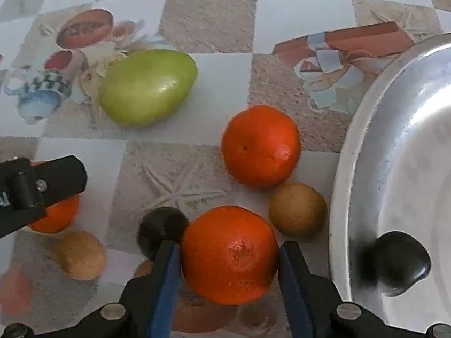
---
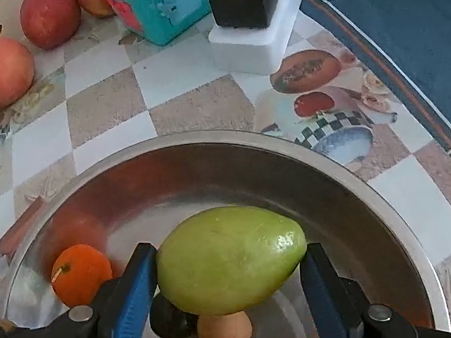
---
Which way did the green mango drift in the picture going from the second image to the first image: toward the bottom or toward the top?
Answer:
Toward the top
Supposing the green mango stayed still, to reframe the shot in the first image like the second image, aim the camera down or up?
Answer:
Up
